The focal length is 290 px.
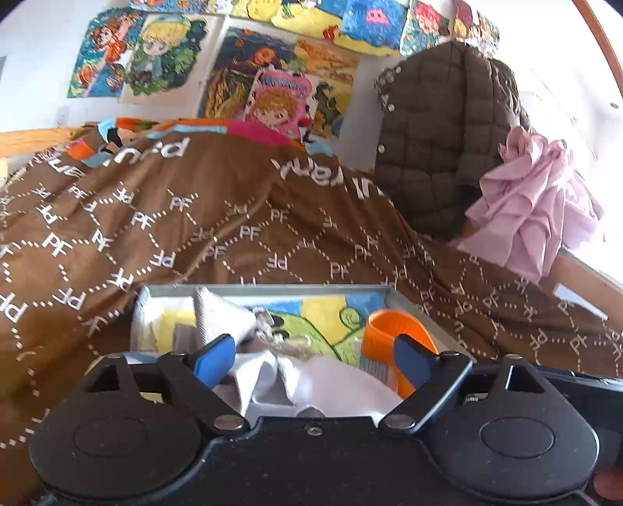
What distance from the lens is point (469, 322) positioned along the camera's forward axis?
40.6 centimetres

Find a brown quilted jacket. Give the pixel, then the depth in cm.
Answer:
(436, 148), 70.5 cm

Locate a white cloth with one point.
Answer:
[331, 385]

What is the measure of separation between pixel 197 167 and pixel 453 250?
0.526 meters

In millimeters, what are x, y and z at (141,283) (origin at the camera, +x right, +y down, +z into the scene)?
(-206, 18, 302)

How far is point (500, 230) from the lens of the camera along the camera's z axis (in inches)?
19.10

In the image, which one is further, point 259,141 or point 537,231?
point 259,141

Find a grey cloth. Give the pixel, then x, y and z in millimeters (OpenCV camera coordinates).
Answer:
[218, 315], at (-61, 30, 176)

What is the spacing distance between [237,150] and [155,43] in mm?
680

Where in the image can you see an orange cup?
(389, 331)

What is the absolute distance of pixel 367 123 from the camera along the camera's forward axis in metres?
1.037

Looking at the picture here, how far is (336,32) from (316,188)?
781 millimetres

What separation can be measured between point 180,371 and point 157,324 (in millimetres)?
214

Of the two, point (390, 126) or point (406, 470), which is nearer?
point (406, 470)

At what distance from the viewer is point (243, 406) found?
0.147 m

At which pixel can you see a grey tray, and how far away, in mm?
[273, 290], 370 mm

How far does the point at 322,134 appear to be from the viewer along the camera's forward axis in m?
1.008

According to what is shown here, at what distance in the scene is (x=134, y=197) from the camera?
1.259 ft

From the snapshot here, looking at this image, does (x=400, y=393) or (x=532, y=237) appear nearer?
(x=400, y=393)

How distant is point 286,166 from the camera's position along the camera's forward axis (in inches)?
22.89

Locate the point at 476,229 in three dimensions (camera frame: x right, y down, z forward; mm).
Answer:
(370, -92, 592)

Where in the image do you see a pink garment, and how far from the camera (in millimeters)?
[534, 218], 452 millimeters

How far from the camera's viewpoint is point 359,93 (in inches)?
38.30
